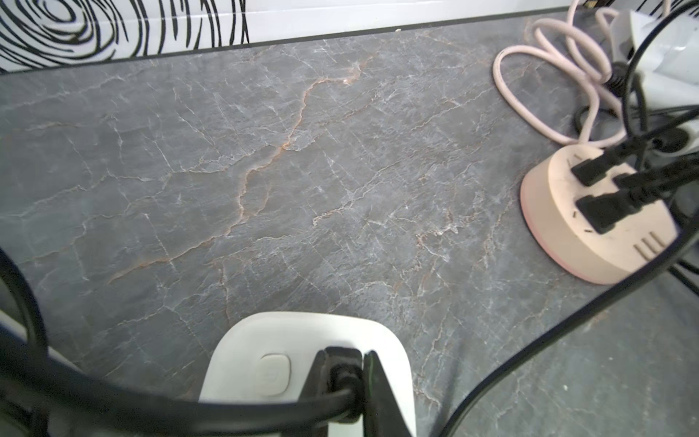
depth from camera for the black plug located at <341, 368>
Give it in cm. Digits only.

8.6

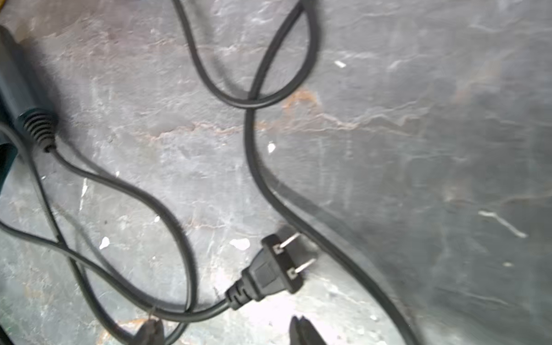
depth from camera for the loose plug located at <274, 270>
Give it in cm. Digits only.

15.8

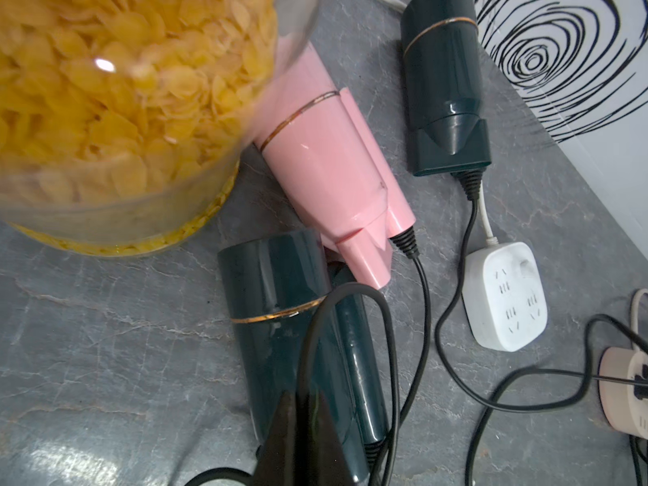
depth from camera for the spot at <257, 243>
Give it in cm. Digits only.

14.4

